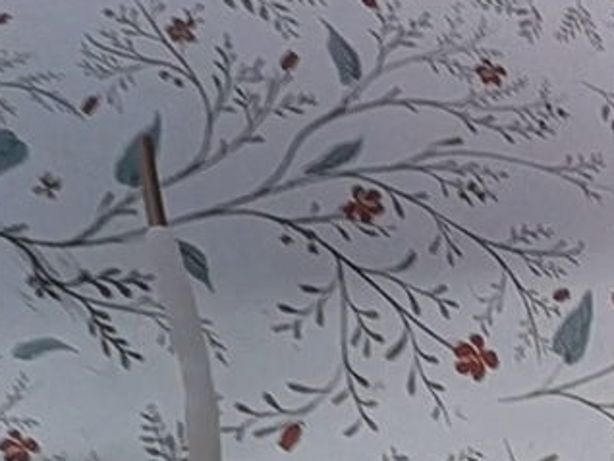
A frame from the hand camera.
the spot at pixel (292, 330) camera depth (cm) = 24.6
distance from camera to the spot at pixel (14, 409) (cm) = 22.1
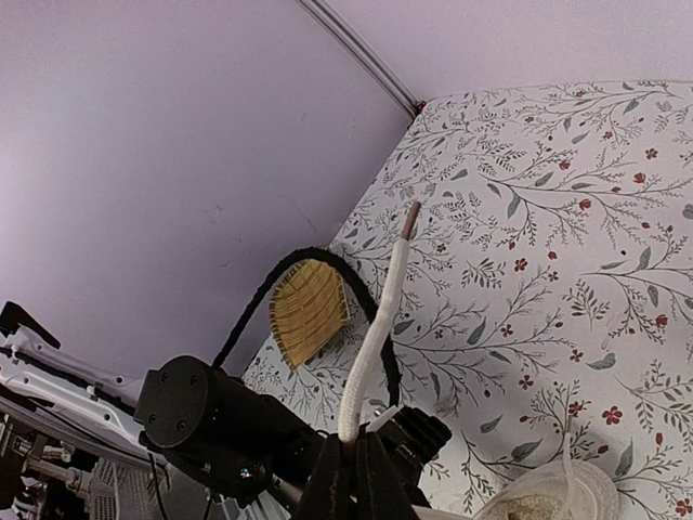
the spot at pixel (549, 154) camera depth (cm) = 43.2
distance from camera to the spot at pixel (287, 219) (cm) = 73.5
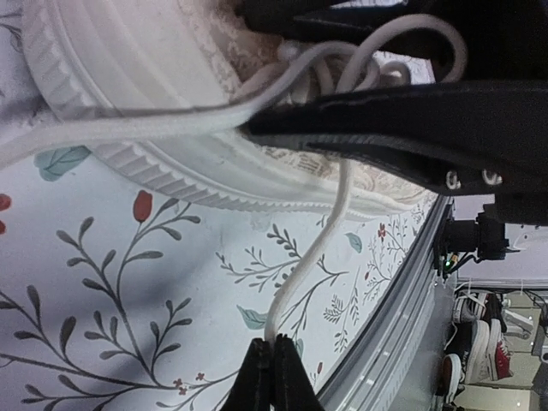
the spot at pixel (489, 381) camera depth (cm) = 58.7
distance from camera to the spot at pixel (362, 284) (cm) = 22.1
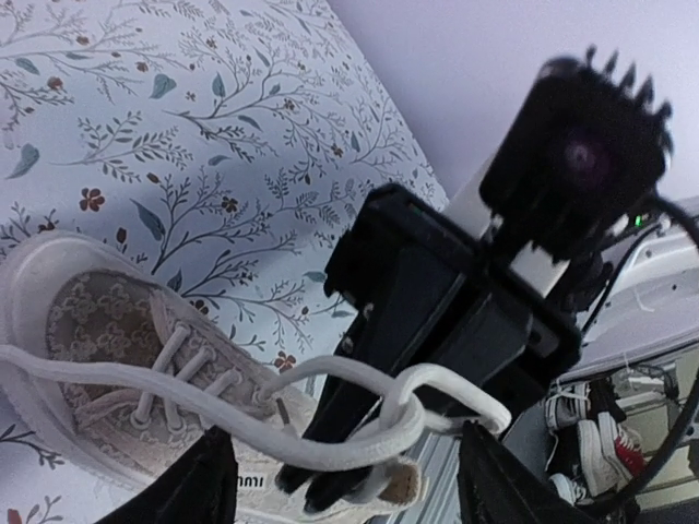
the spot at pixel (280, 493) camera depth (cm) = 14.7
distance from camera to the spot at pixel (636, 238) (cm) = 21.0
